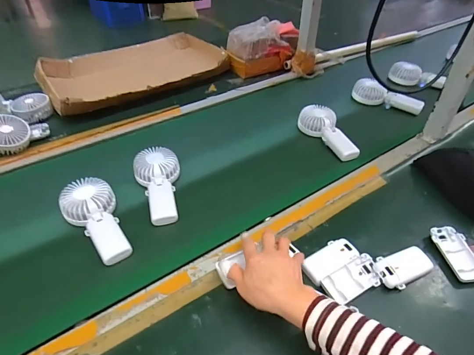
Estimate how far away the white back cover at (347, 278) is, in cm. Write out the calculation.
Endpoints: (326, 293), (374, 262)
Real size ≈ 8.4 cm
Apparent size = √((374 − 326)² + (293 − 262)²) = 57 px
Focal length ≈ 320 px
Distance = focal length × real size ÷ apparent size = 320 × 8.4 ÷ 57 = 47.2 cm
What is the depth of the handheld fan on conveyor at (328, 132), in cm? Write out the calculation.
Endpoints: (301, 110), (360, 153)
Real size ≈ 17.0 cm
Apparent size = √((360 − 301)² + (153 − 110)²) = 73 px
Distance = focal length × real size ÷ apparent size = 320 × 17.0 ÷ 73 = 74.5 cm
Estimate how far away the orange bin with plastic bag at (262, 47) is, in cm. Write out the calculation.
Endpoints: (226, 47), (296, 47)
Real size ≈ 22.9 cm
Apparent size = 296 − 226 = 70 px
Distance = focal length × real size ÷ apparent size = 320 × 22.9 ÷ 70 = 104.7 cm
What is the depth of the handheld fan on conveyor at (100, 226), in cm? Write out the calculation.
Endpoints: (76, 180), (117, 262)
Real size ≈ 15.4 cm
Apparent size = √((117 − 76)² + (262 − 180)²) = 92 px
Distance = focal length × real size ÷ apparent size = 320 × 15.4 ÷ 92 = 53.6 cm
